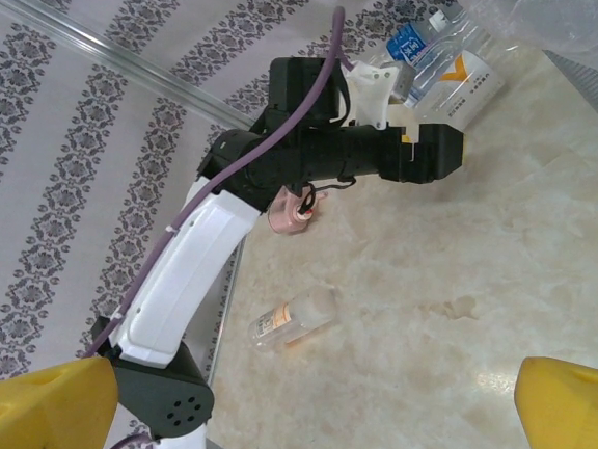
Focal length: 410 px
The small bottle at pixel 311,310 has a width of 5 cm.
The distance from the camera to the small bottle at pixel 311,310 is 59 cm.
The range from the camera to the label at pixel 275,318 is 63 cm.
